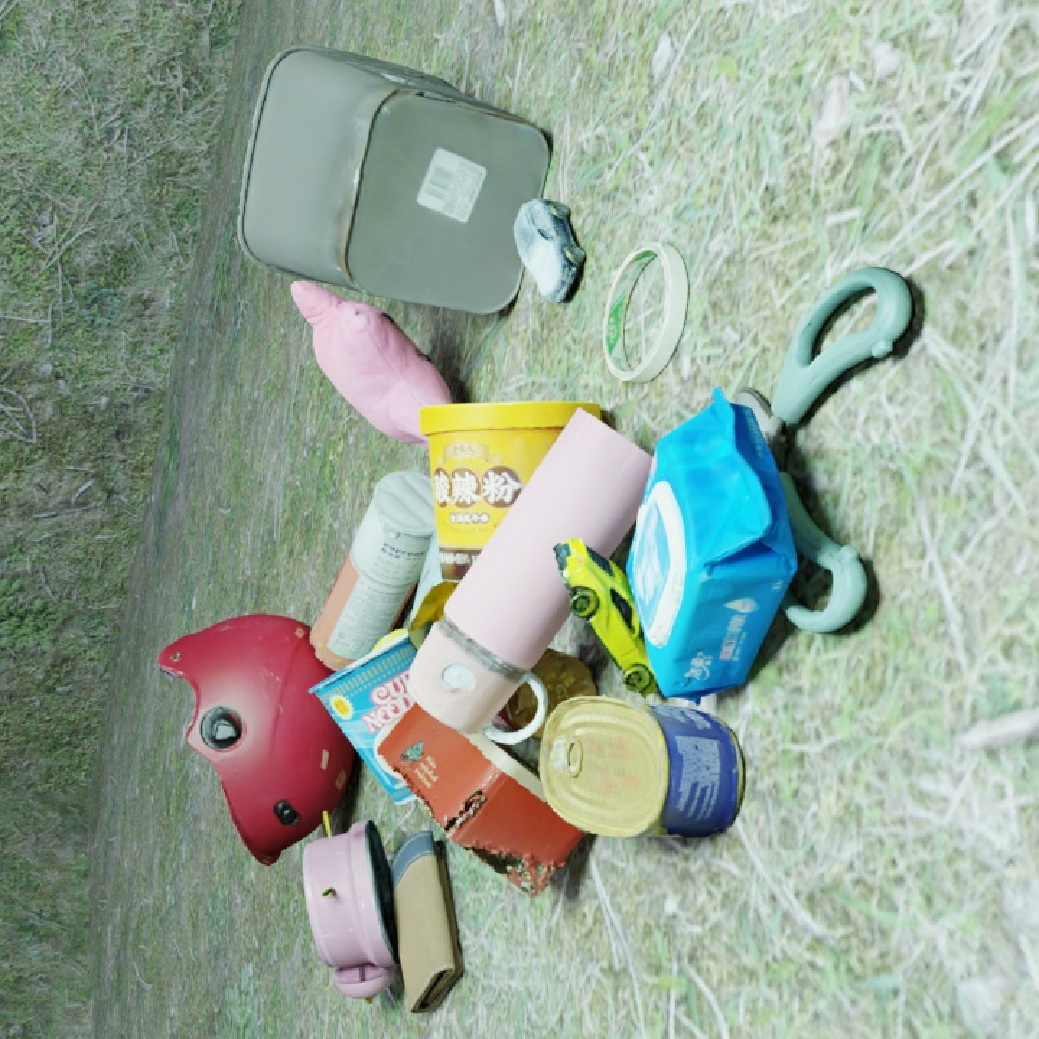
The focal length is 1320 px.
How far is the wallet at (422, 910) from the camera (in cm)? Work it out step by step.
Opposite edges: (415, 832), (436, 1007)
Real size across the view ≈ 13.6 cm
Size in pixels = √((436 - 415)² + (1007 - 832)²) = 176 px
Distance from the camera = focal length × real size / size in pixels = 1320 × 13.6 / 176 = 102.0 cm
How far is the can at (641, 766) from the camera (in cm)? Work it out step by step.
Opposite edges: (537, 768), (744, 768)
Real size across the view ≈ 11.3 cm
Size in pixels = 744 - 537 = 207 px
Distance from the camera = focal length × real size / size in pixels = 1320 × 11.3 / 207 = 72.1 cm
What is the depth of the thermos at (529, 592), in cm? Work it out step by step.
Opposite edges: (624, 438), (434, 719)
Real size across the view ≈ 20.1 cm
Size in pixels = √((624 - 434)² + (719 - 438)²) = 339 px
Distance from the camera = focal length × real size / size in pixels = 1320 × 20.1 / 339 = 78.3 cm
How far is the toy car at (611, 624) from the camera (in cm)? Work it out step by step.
Opposite edges: (583, 542), (629, 690)
Real size across the view ≈ 8.6 cm
Size in pixels = √((629 - 583)² + (690 - 542)²) = 155 px
Distance from the camera = focal length × real size / size in pixels = 1320 × 8.6 / 155 = 73.2 cm
